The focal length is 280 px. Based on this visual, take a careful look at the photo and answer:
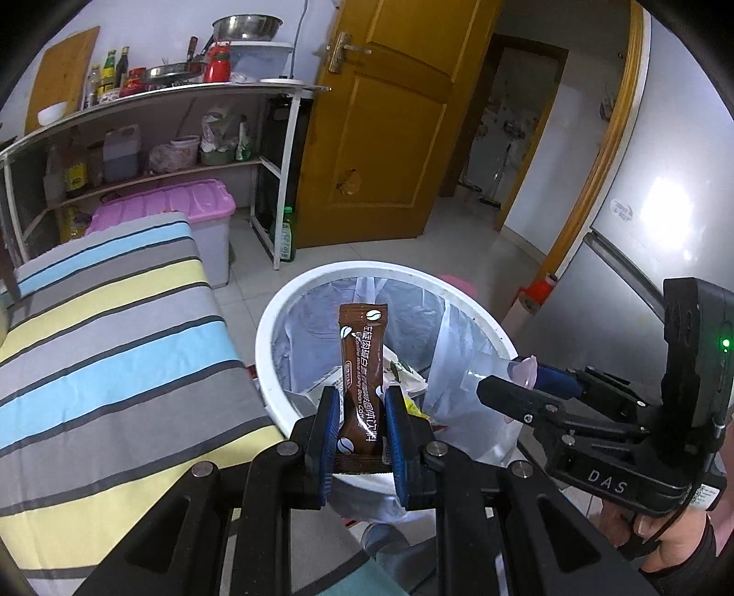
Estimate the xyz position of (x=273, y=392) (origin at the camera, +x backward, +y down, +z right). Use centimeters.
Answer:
(-17.3, 4.7, -5.9)

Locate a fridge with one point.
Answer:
(665, 206)

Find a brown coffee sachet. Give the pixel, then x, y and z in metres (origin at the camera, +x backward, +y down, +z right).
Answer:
(362, 361), at (-0.128, 0.019, -0.001)

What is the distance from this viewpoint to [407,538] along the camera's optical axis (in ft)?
1.63

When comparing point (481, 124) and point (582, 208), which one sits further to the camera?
point (481, 124)

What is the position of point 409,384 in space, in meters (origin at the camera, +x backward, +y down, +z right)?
(-0.323, 0.076, 0.054)

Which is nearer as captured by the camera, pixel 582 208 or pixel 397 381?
pixel 397 381

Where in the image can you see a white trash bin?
(275, 321)

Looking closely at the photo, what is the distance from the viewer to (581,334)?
533mm

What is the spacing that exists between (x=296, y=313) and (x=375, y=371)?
6.24 inches

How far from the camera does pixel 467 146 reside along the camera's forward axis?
236.5 centimetres

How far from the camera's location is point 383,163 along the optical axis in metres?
1.15

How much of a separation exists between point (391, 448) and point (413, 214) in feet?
5.11

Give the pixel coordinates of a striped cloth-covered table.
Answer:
[105, 344]

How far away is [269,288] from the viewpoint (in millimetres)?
1018

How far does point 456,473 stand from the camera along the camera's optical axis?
0.07 meters

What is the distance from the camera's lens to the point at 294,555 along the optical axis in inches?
4.23

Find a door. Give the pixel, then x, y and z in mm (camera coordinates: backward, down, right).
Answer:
(390, 114), at (-968, -878, 113)

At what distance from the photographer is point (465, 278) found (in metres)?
1.46

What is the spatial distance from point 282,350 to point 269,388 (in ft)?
0.24

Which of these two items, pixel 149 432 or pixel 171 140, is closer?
pixel 149 432

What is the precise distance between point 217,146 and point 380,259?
913 mm

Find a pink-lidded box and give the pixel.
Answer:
(183, 206)
